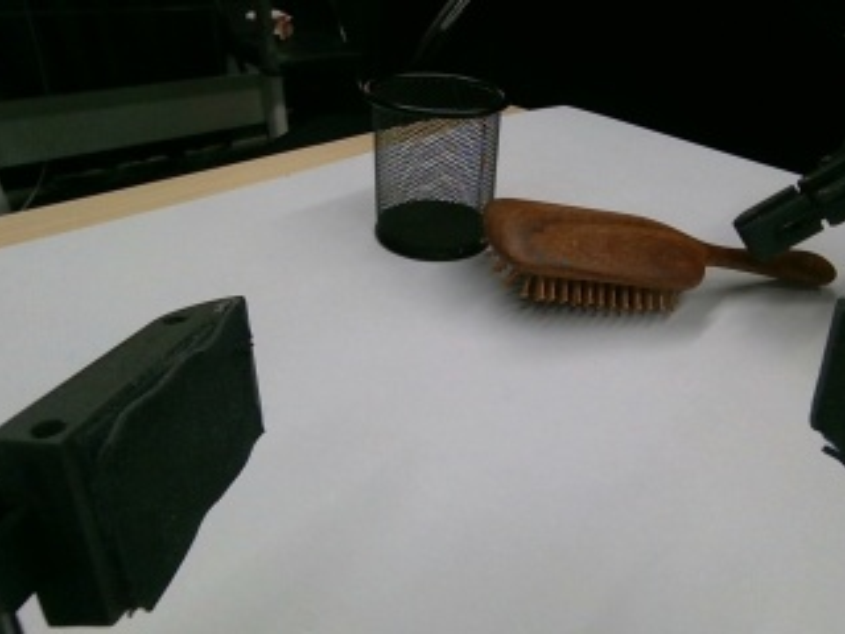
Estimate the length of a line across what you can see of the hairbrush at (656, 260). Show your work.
True size ≈ 5.3 cm
Edges: (651, 309), (661, 222)
Size in pixels = sqrt((661 - 651)^2 + (309 - 222)^2) = 88 px
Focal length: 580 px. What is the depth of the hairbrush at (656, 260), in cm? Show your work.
Depth = focal length * true size / size in pixels = 580 * 5.3 / 88 = 34.9 cm
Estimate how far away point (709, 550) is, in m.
0.219
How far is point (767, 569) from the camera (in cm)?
21.4
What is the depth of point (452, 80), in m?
0.390
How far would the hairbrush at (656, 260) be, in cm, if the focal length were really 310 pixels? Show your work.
Depth = focal length * true size / size in pixels = 310 * 5.3 / 88 = 18.7 cm
